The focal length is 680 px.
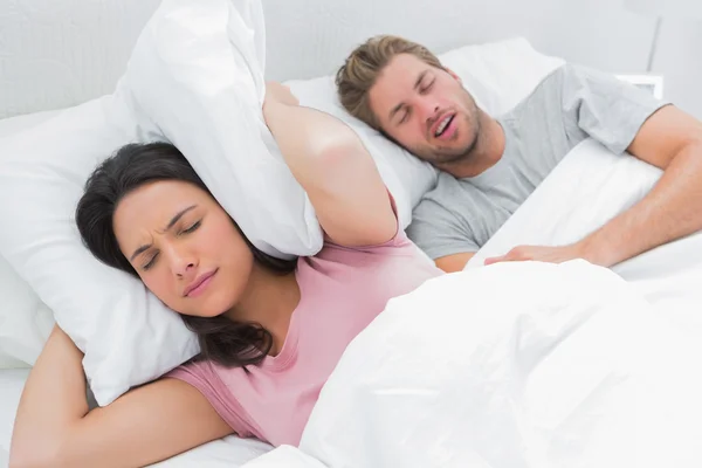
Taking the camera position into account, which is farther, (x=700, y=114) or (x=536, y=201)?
(x=700, y=114)

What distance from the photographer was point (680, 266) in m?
1.04

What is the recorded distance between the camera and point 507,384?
2.31 feet

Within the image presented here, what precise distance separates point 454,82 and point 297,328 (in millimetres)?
697

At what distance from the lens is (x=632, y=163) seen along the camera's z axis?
1245 mm

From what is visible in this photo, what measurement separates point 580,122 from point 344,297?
69cm

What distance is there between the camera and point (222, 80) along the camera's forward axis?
924mm

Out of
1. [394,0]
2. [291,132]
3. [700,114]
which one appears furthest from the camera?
[700,114]

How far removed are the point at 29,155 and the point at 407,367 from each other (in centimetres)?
65

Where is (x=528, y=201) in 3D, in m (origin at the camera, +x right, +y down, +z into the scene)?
(0.31, -0.06, 1.21)

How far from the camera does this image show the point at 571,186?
120 cm

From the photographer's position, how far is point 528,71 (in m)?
1.63

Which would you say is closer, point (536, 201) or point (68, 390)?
point (68, 390)

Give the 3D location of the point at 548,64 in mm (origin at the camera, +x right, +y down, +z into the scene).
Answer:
(481, -413, 1672)

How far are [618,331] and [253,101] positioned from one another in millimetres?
549

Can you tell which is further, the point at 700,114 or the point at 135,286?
the point at 700,114

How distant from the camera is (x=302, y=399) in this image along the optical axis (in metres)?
0.91

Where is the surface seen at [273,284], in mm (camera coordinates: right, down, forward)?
(-115, 75, 1009)

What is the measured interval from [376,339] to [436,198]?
0.68m

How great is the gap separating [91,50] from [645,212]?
989mm

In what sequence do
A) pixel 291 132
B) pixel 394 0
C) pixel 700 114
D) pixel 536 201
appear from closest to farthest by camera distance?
pixel 291 132 < pixel 536 201 < pixel 394 0 < pixel 700 114

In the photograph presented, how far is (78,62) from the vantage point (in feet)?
3.97

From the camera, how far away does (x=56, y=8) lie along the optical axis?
1.15m
